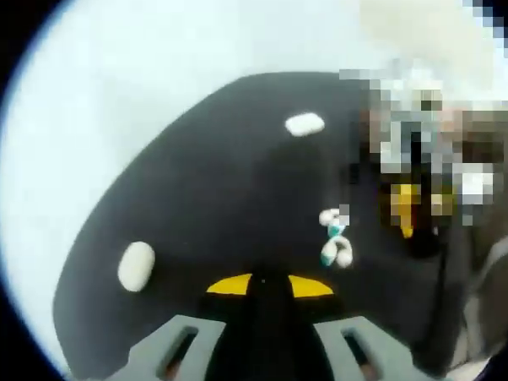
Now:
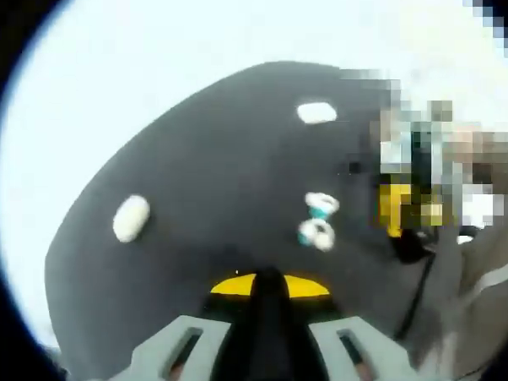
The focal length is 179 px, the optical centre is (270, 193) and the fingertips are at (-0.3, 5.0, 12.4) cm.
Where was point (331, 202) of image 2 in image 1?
[341, 215]
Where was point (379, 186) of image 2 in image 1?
[382, 188]
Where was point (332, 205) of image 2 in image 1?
[341, 218]
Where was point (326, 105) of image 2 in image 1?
[313, 114]
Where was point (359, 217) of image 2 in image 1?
[371, 224]
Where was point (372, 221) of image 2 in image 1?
[384, 226]
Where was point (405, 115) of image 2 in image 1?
[395, 115]
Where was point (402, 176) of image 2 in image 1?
[403, 176]
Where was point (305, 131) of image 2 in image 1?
[295, 144]
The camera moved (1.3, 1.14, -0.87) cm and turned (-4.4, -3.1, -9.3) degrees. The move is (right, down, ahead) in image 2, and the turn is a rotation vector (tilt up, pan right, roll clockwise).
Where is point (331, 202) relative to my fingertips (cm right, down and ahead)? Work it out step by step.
Match in image 1: (341, 215)
Lens distortion: too large to triangulate
Estimated depth ≈ 16.9 cm
Right of the camera = (x - centre x) · depth / focal length = (331 - 270) · 16.9 / 179 = 5.8 cm
Down from the camera = (y - centre y) · depth / focal length = (202 - 193) · 16.9 / 179 = 0.8 cm
Offset = (right, down, depth) - fingertips = (5.8, 0.8, 16.9) - (-0.3, 5.0, 12.4) = (6.1, -4.2, 4.5) cm
Would closing now pinch that exact spot? no
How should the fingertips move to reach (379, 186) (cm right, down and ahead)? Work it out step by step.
Match in image 1: (382, 188)
Lens distortion: too large to triangulate
Estimated depth ≈ 17.6 cm
Right of the camera ≈ 12.3 cm
Down from the camera ≈ -0.9 cm
Offset = (right, down, depth) - fingertips = (12.3, -0.9, 17.6) - (-0.3, 5.0, 12.4) = (12.6, -5.9, 5.2) cm
Would closing now pinch that exact spot? no
